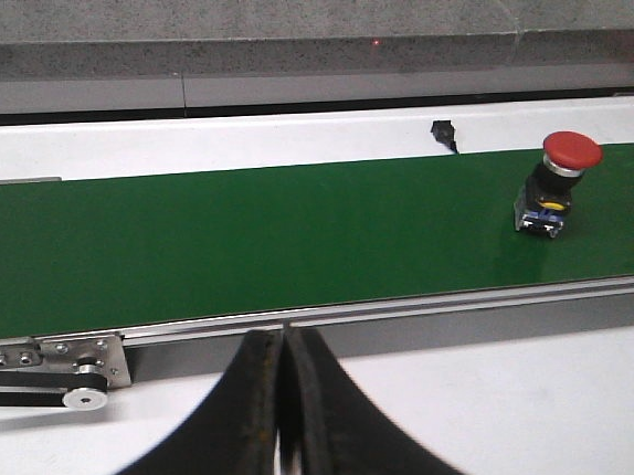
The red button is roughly 3.6 cm across.
